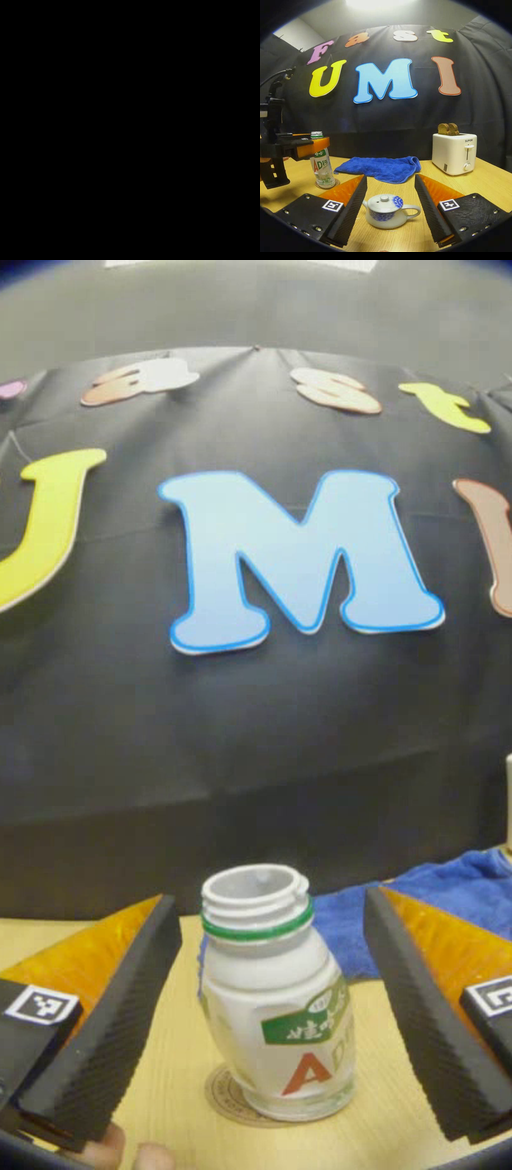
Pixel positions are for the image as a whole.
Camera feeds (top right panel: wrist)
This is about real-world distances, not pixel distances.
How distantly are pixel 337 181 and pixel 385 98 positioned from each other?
0.528 metres

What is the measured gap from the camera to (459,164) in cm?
30.9

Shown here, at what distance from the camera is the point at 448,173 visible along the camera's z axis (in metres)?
0.334

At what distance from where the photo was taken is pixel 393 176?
14.81 inches

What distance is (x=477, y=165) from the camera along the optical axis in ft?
1.153

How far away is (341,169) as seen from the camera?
43.0 centimetres

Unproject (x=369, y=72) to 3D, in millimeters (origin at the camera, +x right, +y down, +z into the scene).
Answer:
(-105, -388, 637)

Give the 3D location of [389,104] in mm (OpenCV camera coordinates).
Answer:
(21, -136, 622)

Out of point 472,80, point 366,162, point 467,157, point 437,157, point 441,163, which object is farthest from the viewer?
point 472,80

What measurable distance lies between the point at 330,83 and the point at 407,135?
0.627 metres

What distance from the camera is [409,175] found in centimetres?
36.6

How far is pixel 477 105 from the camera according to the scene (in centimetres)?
54.2

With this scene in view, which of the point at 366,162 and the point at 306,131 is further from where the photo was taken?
the point at 306,131

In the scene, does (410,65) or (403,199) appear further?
(410,65)

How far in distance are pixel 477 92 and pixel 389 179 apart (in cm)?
79.8

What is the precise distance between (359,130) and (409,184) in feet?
1.462

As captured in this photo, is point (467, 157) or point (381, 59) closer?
point (467, 157)

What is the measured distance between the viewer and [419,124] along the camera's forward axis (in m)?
0.604

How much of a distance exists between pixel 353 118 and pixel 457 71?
800mm

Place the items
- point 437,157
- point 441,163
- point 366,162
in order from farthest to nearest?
point 366,162
point 437,157
point 441,163

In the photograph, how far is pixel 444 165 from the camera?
37.1 cm

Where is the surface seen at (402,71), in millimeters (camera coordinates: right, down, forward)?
(102, -383, 617)

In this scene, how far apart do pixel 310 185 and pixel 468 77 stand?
1097 millimetres
